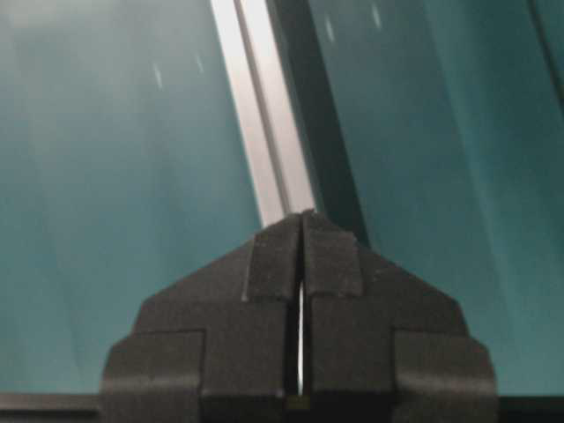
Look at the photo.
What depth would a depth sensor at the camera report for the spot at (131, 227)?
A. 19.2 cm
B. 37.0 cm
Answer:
B
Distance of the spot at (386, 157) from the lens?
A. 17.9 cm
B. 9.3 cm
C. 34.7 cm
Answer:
C
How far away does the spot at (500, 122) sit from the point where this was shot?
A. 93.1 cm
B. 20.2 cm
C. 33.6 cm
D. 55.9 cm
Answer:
C
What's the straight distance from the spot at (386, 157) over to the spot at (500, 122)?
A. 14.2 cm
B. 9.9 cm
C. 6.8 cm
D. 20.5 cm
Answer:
C
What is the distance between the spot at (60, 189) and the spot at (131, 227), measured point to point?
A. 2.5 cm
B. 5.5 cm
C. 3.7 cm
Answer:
B
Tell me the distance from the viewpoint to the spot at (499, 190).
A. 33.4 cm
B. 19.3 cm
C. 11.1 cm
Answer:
A
